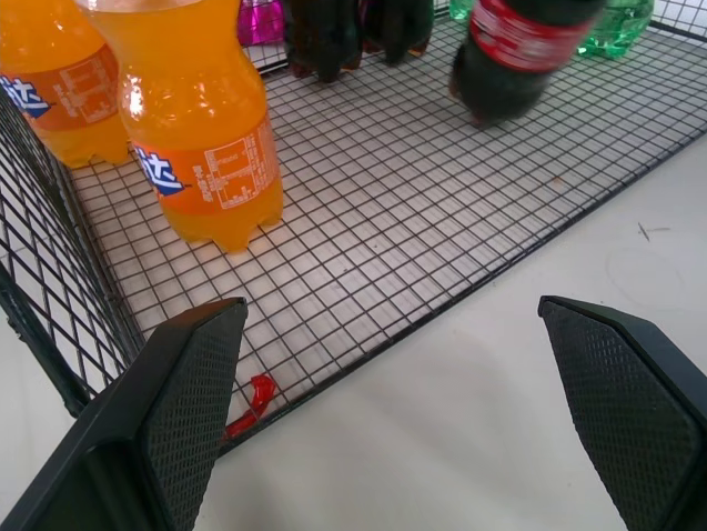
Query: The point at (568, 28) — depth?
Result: 9.1 in
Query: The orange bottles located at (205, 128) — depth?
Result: 7.0 in
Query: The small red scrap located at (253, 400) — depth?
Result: 7.0 in
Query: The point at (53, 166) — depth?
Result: 10.9 in
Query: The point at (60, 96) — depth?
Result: 9.5 in
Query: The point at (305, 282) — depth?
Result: 8.6 in
